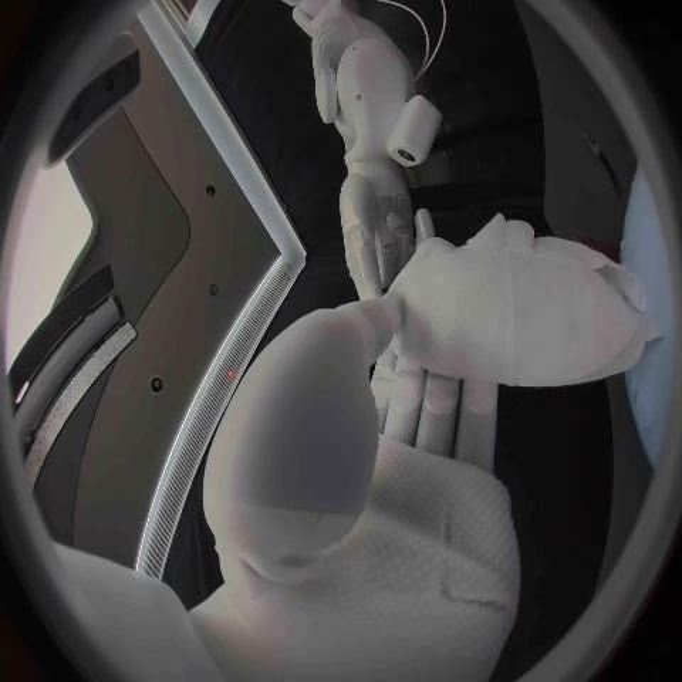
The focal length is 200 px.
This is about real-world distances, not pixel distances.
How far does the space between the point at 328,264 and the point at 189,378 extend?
47.47 inches

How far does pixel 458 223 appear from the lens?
0.86 metres

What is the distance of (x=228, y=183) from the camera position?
1.07 m

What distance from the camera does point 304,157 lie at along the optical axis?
107.7 centimetres

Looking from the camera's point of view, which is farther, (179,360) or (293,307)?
(293,307)

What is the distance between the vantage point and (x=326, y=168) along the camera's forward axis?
3.554 feet

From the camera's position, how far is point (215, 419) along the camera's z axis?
1.17 m

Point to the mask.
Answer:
(533, 311)

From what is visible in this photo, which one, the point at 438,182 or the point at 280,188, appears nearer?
the point at 438,182

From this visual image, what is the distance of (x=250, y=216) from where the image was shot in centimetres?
125.3

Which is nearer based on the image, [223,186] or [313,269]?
[223,186]

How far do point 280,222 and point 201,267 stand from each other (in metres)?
0.69

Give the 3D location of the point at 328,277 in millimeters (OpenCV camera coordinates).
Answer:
(-104, -362, 1338)

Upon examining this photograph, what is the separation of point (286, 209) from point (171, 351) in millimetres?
1209

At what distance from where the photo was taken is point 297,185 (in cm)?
125.2

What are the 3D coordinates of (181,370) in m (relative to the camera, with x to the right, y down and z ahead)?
(-1.070, 0.151, 1.004)

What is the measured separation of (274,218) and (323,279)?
1.934 feet

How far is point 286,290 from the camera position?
1547 millimetres
